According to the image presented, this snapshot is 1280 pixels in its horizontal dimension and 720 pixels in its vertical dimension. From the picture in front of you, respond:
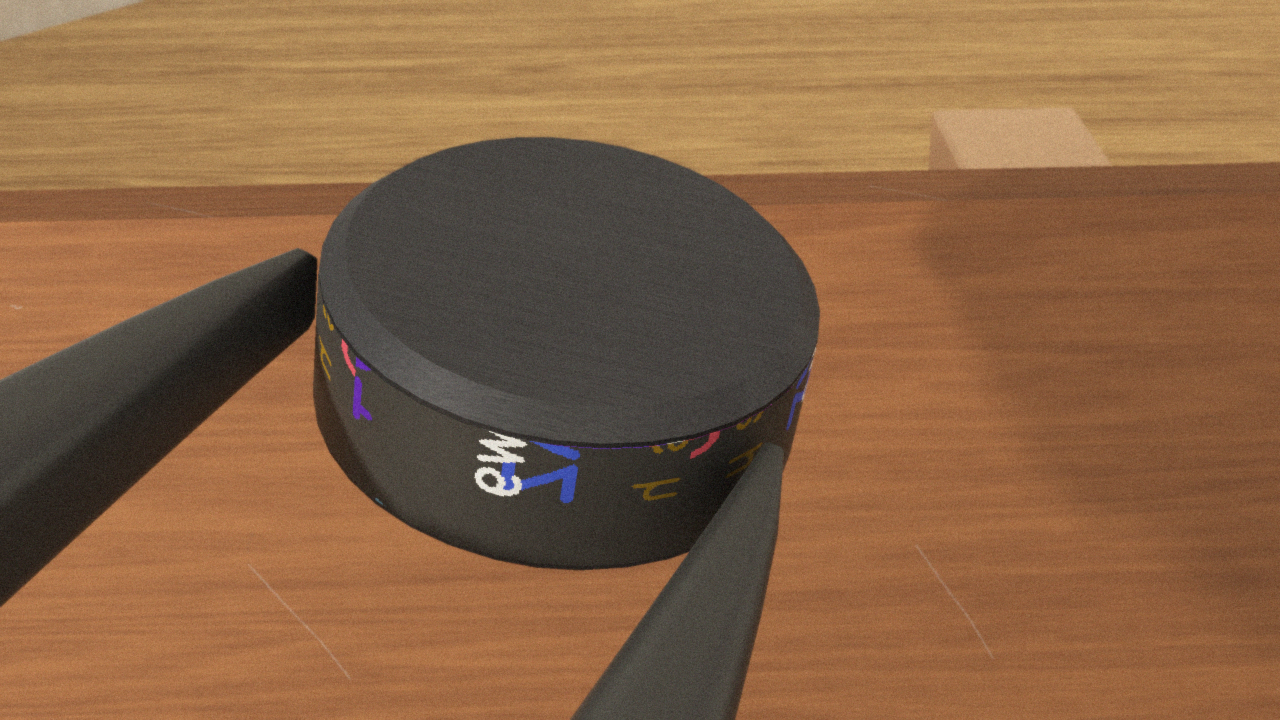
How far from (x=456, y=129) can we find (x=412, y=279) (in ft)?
10.534

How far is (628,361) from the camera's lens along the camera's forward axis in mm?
305

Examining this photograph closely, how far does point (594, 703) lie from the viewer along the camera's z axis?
255 mm

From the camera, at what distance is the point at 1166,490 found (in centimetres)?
52.2

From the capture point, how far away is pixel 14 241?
47.3 centimetres

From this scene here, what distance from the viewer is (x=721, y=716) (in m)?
0.259

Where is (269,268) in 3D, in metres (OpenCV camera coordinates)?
(-0.062, -0.015, 0.325)

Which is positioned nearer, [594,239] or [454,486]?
[454,486]

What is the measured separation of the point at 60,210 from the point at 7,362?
0.043 m

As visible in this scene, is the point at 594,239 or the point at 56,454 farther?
the point at 594,239

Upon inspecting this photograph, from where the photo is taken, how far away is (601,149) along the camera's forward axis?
1.161 feet

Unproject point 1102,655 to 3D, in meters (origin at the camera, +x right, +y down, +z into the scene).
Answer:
(0.131, 0.084, 0.547)

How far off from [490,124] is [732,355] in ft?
10.623

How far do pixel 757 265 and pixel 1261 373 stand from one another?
22.7 cm

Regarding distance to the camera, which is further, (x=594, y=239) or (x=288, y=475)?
(x=288, y=475)

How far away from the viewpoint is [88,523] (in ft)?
0.972

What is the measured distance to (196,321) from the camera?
0.309 metres
